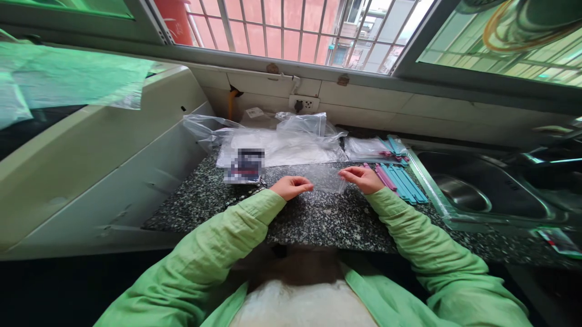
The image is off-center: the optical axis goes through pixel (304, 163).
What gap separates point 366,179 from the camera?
0.301m

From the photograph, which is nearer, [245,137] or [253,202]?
[253,202]

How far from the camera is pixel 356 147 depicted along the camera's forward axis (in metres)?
0.505

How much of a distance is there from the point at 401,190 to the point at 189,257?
1.590ft

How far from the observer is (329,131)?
22.07 inches

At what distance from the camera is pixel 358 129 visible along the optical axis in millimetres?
657

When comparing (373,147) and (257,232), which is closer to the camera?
(257,232)

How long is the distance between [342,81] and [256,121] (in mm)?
367

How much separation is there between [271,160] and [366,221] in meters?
0.329

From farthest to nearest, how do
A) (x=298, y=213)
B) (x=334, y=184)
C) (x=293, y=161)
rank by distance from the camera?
(x=293, y=161) > (x=334, y=184) > (x=298, y=213)

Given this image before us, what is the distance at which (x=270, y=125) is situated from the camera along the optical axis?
0.581m

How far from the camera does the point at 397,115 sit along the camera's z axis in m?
0.594

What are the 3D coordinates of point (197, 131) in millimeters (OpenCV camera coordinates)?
(-320, -126, 430)

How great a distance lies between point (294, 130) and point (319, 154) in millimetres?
143

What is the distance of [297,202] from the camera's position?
352mm

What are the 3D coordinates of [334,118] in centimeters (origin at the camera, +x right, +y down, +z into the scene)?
(12.8, -26.1, 61.8)

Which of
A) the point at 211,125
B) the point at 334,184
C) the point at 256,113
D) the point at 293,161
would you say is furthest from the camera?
the point at 256,113

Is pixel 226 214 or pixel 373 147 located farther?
pixel 373 147

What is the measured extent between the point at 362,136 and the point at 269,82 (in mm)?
503

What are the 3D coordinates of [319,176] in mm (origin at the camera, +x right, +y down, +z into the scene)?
(45, 50, 419)

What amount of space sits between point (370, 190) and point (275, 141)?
34.8 centimetres

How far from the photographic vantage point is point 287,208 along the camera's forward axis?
13.28 inches

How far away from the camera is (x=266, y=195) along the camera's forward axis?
0.279 metres
